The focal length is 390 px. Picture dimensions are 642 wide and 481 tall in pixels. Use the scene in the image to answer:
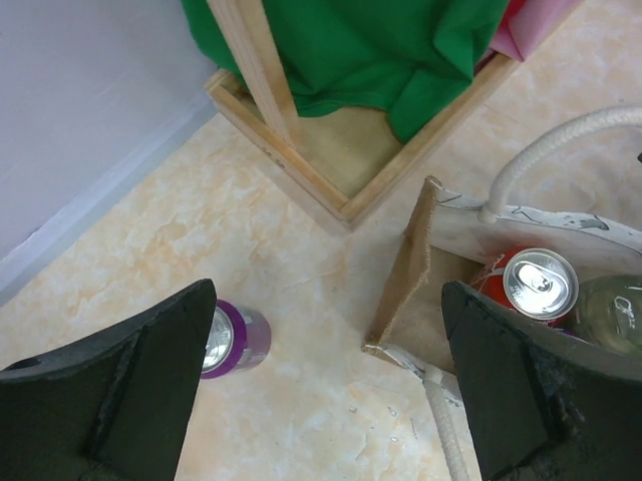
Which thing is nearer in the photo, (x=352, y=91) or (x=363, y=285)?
(x=363, y=285)

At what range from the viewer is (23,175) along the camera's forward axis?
413 millimetres

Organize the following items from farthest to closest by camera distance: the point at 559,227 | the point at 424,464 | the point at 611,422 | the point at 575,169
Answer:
the point at 575,169
the point at 424,464
the point at 559,227
the point at 611,422

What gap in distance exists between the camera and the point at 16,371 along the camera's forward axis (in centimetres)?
6.8

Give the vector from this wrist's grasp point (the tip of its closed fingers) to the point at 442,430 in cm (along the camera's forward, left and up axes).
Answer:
(7.0, -6.5, -8.8)

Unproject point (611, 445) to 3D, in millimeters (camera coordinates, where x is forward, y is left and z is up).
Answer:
(62, -46, -33)

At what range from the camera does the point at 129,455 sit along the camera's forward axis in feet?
0.286

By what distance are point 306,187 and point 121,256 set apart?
0.762ft

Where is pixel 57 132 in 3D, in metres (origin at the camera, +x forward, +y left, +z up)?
(0.407, 0.282, 0.114)

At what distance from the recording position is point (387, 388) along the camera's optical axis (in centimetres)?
39.1

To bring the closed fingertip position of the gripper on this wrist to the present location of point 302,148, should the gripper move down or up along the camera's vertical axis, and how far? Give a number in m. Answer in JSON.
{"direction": "up", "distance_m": 0.117}

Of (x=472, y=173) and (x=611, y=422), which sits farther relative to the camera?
(x=472, y=173)

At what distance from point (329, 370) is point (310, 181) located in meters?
0.193

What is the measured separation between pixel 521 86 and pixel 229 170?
36.1 cm

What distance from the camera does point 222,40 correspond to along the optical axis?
34.3cm

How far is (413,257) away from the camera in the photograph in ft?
1.018

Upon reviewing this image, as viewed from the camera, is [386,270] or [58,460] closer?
[58,460]

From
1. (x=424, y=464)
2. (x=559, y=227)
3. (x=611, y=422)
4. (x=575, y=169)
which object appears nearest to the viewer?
(x=611, y=422)

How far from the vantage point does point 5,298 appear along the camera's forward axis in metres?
0.458

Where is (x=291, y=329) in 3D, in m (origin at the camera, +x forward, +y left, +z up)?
(0.415, 0.037, -0.093)

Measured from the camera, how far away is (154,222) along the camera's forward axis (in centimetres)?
46.2

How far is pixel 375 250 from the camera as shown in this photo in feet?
1.403

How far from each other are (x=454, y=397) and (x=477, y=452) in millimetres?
146

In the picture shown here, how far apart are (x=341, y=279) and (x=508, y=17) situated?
0.305 meters

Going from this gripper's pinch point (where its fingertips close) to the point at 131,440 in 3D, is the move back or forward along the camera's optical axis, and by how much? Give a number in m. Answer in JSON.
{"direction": "back", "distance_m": 0.061}

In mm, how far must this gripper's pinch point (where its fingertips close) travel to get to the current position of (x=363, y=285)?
274

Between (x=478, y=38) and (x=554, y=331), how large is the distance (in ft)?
1.176
